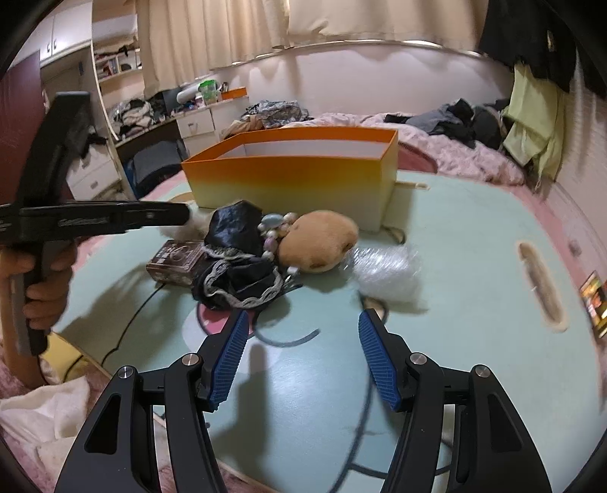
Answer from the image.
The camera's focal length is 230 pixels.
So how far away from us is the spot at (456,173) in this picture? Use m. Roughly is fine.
Close to 0.49 m.
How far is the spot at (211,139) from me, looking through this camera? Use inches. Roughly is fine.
Estimated at 52 in.
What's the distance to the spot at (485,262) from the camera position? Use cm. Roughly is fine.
Looks like 15 cm.
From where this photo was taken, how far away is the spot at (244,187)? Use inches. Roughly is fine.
I'd say 9 in.
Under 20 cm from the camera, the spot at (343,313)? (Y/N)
Y
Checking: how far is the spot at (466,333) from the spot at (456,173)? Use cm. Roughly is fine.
approx 55 cm
